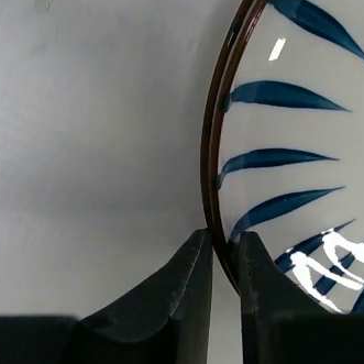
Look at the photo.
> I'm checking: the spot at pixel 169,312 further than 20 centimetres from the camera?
No
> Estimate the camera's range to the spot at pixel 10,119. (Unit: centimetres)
Approximately 14.0 centimetres
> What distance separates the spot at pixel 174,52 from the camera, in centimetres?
Approximately 13.9 centimetres
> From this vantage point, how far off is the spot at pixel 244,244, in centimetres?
Approximately 12.5 centimetres
